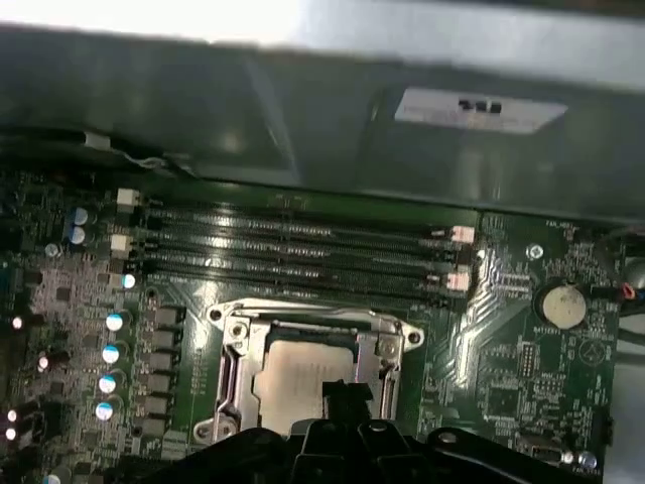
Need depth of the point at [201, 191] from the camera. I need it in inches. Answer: Approx. 7.6 in.
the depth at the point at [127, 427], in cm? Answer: Approx. 19.1 cm.
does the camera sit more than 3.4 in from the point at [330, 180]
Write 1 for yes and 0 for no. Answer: 1
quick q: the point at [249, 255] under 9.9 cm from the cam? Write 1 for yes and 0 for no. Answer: 0
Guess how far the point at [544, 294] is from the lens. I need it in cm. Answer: Approx. 18.6 cm.
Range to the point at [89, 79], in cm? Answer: Approx. 9.0 cm.
